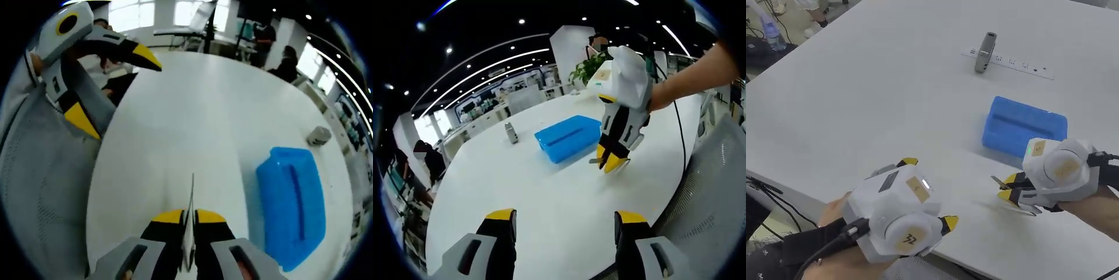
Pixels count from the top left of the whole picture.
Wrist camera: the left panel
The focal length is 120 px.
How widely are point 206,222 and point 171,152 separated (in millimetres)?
112

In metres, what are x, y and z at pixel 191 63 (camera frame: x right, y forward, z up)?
(0.011, 0.367, 0.302)

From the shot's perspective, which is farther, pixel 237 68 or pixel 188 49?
pixel 188 49

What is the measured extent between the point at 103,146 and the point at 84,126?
0.086m

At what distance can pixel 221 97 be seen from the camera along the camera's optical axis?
26.2 centimetres

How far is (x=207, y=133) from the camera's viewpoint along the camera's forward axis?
199mm

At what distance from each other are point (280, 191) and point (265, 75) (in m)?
0.604

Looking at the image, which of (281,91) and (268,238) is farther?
(281,91)

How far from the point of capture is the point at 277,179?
11.6cm

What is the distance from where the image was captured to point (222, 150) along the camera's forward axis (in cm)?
18.4

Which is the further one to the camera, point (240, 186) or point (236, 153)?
point (236, 153)

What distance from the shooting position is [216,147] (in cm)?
18.6

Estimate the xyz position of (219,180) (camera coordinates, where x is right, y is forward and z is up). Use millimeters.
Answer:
(42, 158, -45)

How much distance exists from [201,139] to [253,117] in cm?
14.2

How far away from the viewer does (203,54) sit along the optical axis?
45.8 cm

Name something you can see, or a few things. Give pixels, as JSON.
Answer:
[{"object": "tweezers", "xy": [190, 199]}]

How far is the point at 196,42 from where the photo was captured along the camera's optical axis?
4.378ft

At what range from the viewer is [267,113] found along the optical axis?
0.260 m
